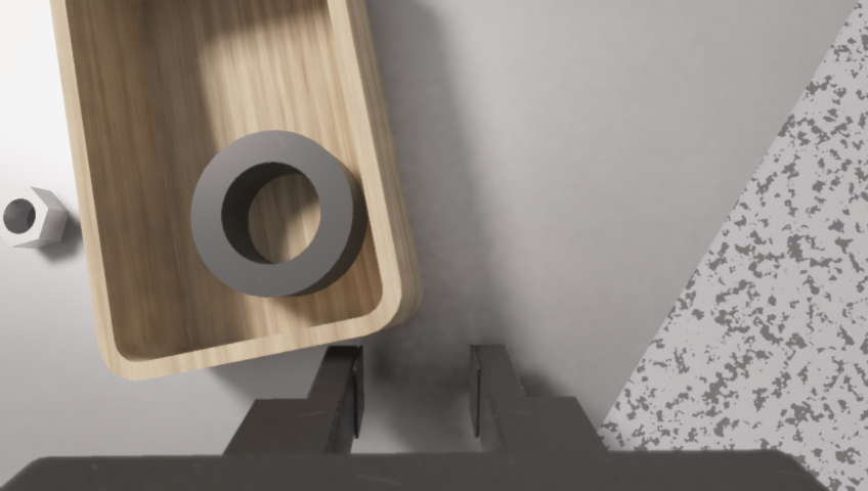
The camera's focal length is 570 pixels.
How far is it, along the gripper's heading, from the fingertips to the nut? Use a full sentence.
The forward offset of the nut from the gripper's fingertips along the gripper's axis is 4.7 cm.
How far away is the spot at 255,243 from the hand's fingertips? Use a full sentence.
The distance separating the spot at 255,243 from the fingertips is 7.3 cm.
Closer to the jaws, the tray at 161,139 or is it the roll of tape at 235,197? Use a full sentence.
Of the tray and the roll of tape, the fingers are closer to the roll of tape.
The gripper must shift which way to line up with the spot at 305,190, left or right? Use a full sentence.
The lateral correction needed for the spot at 305,190 is to the left.
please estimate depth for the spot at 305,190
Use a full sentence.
In this image, the depth of the spot at 305,190 is roughly 19.6 cm.
